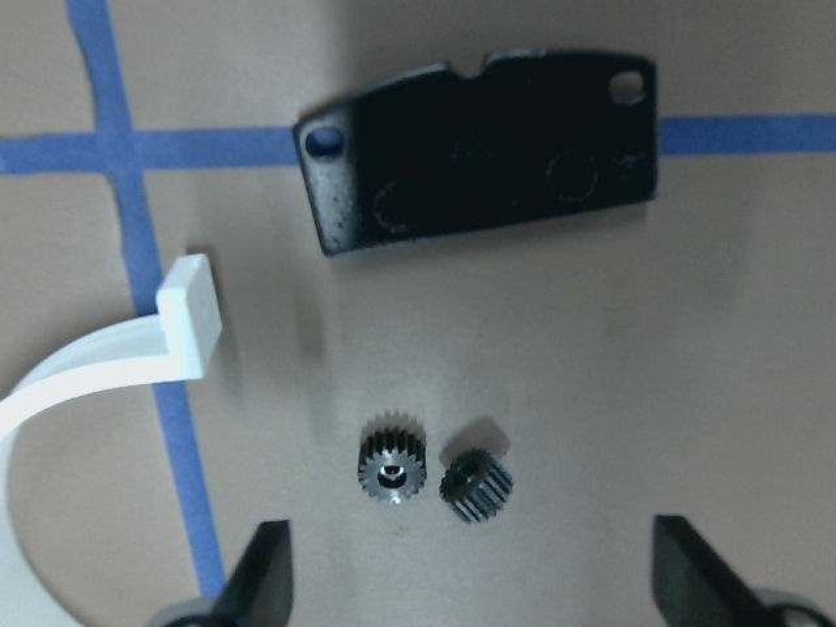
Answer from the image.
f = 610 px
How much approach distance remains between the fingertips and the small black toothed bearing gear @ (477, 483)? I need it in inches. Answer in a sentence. Measured along the approach axis, the fingertips are short of the small black toothed bearing gear @ (477, 483) by 1.2 in.
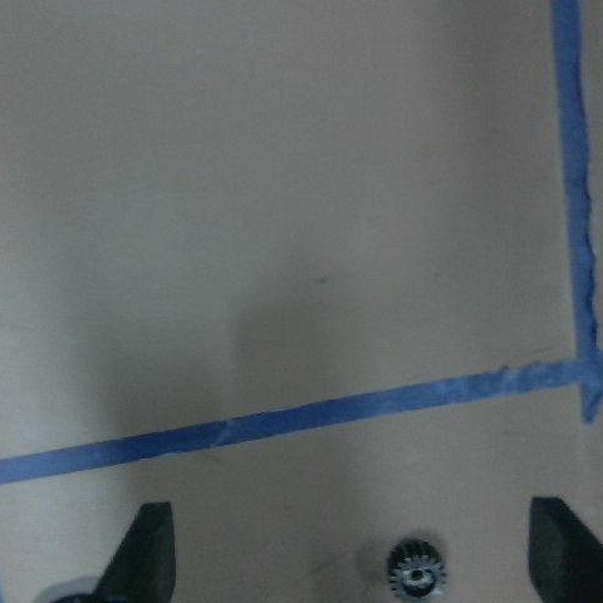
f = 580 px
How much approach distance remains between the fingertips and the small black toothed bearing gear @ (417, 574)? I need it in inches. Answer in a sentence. Measured along the approach axis, the fingertips are short of the small black toothed bearing gear @ (417, 574) by 2.3 in.
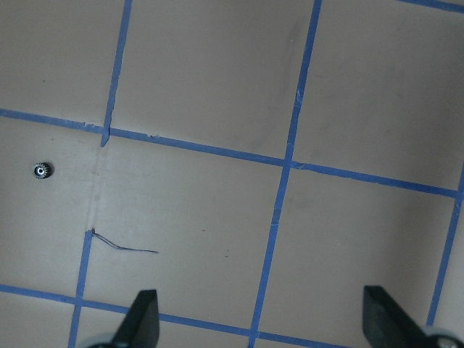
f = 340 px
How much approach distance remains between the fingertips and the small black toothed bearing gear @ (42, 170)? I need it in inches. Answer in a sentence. Measured along the approach axis, the fingertips are short of the small black toothed bearing gear @ (42, 170) by 11.8 in.
